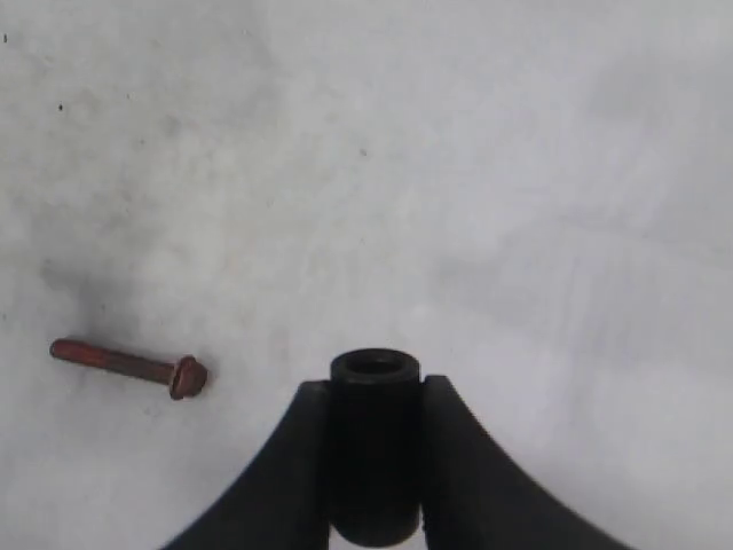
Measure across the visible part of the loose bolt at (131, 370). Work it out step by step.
Real span ≈ 6.8 cm
Edges: (61, 360), (207, 381)
Span in the image = √((207 − 61)² + (381 − 360)²) = 148 px
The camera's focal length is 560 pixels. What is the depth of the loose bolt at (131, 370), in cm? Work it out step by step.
Distance = focal length × real span ÷ span in the image = 560 × 6.8 ÷ 148 = 25.7 cm
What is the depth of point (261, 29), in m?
0.254
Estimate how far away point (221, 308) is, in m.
0.256
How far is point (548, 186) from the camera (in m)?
0.243
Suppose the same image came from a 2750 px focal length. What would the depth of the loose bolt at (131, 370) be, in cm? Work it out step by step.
Distance = focal length × real span ÷ span in the image = 2750 × 6.8 ÷ 148 = 126.4 cm
